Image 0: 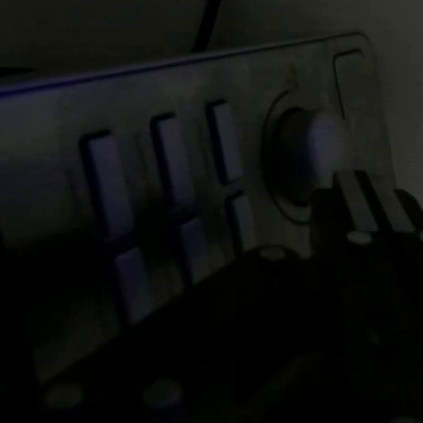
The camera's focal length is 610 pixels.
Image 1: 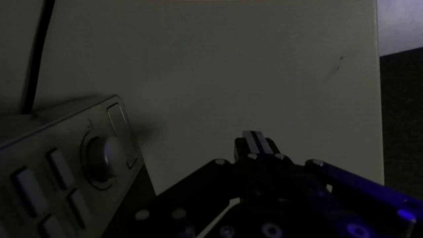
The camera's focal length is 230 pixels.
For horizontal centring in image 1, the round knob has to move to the right.
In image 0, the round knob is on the right.
